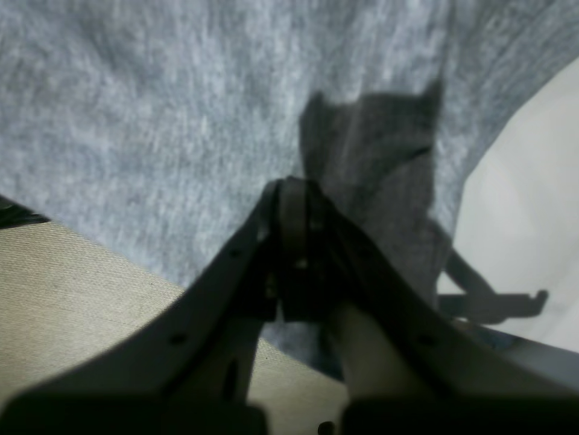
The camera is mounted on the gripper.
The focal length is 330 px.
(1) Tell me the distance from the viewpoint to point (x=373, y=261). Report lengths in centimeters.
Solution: I'd say 8 cm.
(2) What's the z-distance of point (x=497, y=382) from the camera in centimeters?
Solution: 5 cm or so.
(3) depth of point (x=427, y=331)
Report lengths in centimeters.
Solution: That's 6 cm.
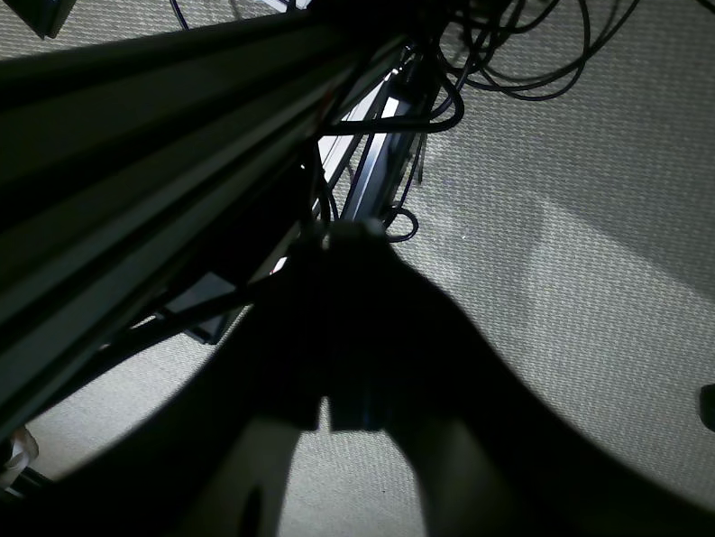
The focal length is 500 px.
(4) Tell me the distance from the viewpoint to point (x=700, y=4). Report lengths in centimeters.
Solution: I'd say 45 cm.
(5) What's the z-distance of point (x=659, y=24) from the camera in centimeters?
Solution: 46 cm or so.
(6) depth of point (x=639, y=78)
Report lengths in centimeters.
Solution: That's 49 cm.
